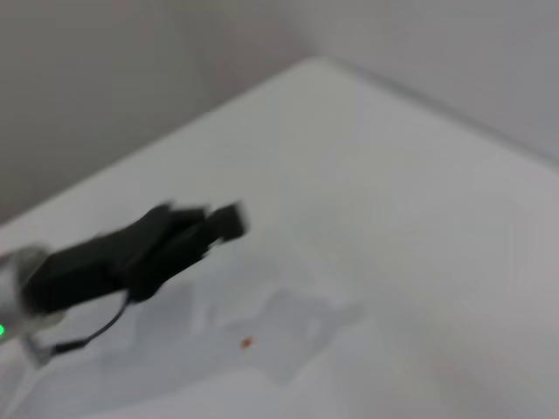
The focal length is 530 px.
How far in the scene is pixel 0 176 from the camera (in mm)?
1065

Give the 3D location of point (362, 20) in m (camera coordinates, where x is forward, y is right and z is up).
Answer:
(0.706, 0.102, 0.253)

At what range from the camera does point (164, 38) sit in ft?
3.727

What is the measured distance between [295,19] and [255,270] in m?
0.467

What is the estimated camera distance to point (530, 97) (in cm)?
54.6

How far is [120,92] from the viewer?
1.128 meters

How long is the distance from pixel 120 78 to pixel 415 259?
2.744 ft

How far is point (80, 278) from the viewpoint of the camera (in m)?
0.343

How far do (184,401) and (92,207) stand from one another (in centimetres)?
37.3

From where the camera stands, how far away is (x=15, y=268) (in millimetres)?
348

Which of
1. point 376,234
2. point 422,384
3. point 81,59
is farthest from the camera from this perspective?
point 81,59

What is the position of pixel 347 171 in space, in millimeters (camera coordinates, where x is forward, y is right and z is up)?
(629, 74, 47)

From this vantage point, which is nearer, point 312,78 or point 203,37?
point 312,78

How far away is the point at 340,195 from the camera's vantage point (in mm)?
600

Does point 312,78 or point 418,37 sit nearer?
point 418,37

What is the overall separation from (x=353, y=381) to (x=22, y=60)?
2.946 feet

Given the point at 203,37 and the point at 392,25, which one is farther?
the point at 203,37

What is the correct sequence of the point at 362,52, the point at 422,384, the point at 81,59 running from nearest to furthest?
1. the point at 422,384
2. the point at 362,52
3. the point at 81,59

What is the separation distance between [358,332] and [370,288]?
4.8 cm

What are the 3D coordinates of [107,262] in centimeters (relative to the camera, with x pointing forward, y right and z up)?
(34.0, -11.3, -3.3)

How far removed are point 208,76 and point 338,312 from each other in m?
0.874

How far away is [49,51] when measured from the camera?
1.021 metres

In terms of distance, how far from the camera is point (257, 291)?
0.532 metres
